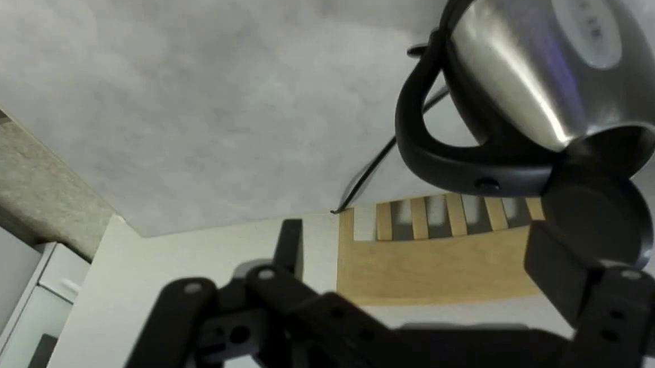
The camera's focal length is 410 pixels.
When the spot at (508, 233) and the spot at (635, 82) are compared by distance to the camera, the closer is the spot at (635, 82).
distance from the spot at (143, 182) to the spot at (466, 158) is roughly 54.3 cm
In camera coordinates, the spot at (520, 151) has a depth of 29.9 cm.
